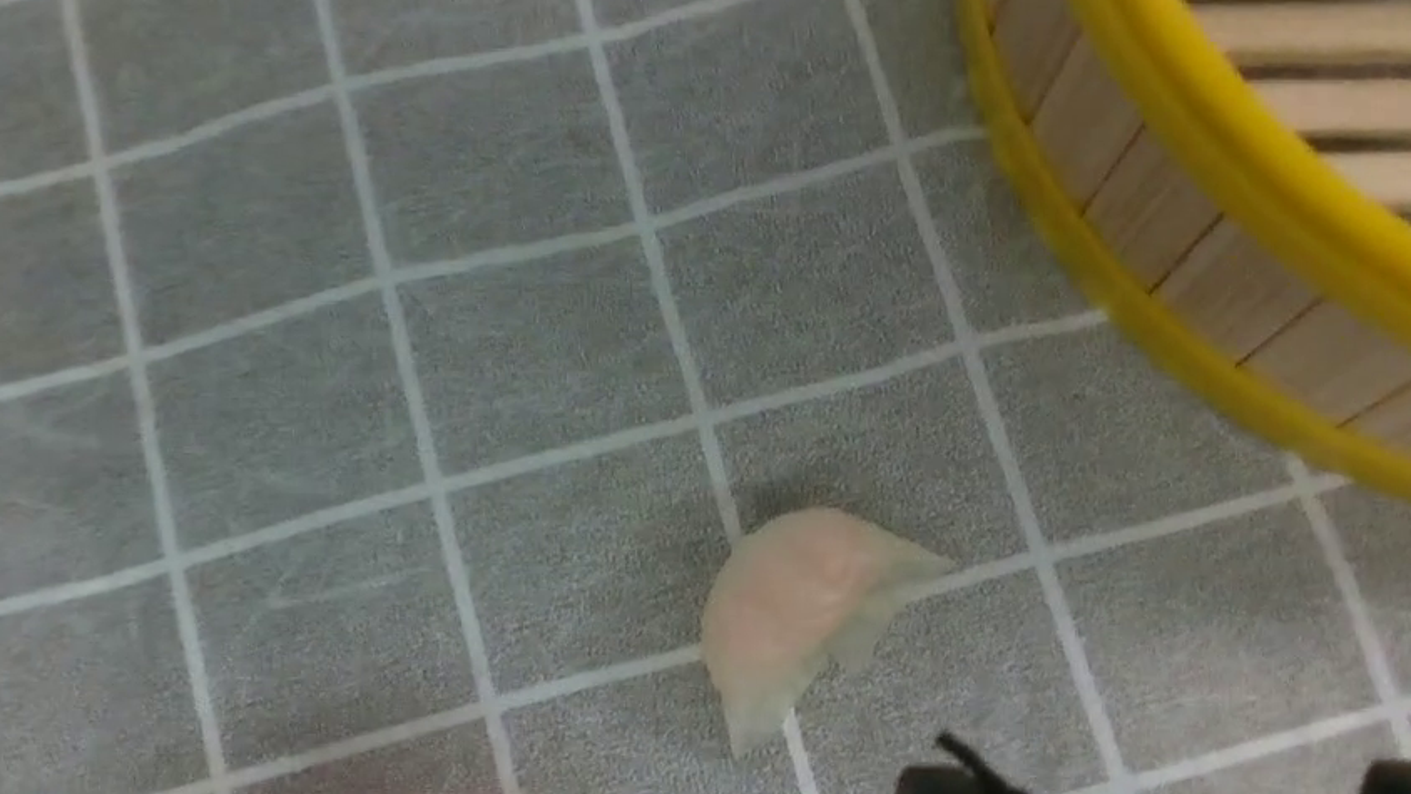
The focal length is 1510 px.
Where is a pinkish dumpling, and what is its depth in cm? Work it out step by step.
Pixel: (816, 572)
Opposite edges: (709, 674), (892, 535)
Apparent size = sqrt((892 - 709)^2 + (674 - 535)^2) = 230 px
Physical size ≈ 3.9 cm
Depth = focal length * physical size / apparent size = 1510 * 3.9 / 230 = 25.6 cm
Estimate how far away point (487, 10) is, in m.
0.288
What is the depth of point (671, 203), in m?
0.276
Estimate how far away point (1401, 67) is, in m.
0.248
